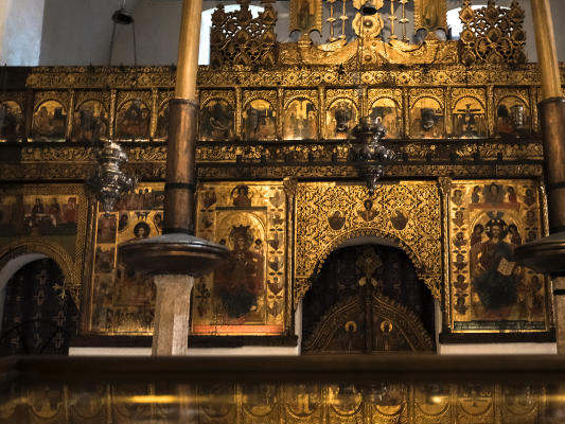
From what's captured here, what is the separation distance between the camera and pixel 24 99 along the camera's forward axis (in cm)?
949

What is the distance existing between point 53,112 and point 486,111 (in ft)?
18.5

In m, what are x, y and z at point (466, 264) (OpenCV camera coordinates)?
(2.25, 0.64, 8.25)

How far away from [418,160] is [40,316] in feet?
18.9

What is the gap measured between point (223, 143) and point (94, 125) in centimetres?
170

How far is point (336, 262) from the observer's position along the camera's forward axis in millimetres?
9668

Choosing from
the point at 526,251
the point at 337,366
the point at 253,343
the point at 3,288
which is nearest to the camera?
the point at 337,366

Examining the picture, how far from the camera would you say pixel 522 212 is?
8304 mm

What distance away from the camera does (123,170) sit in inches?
346

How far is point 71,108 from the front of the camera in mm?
9392

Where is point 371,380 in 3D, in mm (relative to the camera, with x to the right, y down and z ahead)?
(281, 527, 2164)

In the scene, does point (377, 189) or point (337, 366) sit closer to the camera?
point (337, 366)

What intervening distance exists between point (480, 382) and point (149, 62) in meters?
12.0

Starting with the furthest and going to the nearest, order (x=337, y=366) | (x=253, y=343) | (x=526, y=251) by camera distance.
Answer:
(x=253, y=343)
(x=526, y=251)
(x=337, y=366)

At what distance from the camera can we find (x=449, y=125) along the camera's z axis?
28.6ft

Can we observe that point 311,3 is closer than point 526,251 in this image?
No

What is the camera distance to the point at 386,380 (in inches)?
86.6

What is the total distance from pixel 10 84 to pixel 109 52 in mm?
4160

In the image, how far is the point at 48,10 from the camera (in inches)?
457

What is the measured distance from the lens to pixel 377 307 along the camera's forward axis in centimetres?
945

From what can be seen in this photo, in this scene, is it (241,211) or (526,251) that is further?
(241,211)

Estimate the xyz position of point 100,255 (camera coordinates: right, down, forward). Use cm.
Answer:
(-220, 53, 883)

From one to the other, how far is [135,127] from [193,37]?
348 cm
